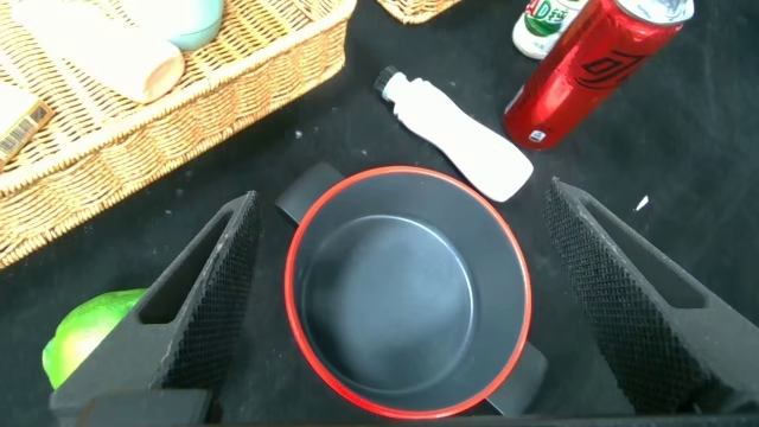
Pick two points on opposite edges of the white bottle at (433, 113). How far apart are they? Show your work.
Physical size ≈ 14.8 cm
Opposite edges: (385, 70), (518, 187)
Size in pixels = √((518 − 385)² + (187 − 70)²) = 177 px
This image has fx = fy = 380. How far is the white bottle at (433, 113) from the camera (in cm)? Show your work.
Distance = focal length × physical size ÷ size in pixels = 380 × 14.8 ÷ 177 = 31.8 cm
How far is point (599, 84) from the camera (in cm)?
27.3
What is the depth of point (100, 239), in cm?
26.3
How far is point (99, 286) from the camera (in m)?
0.251
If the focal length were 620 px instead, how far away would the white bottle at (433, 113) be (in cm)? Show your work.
Distance = focal length × physical size ÷ size in pixels = 620 × 14.8 ÷ 177 = 51.8 cm
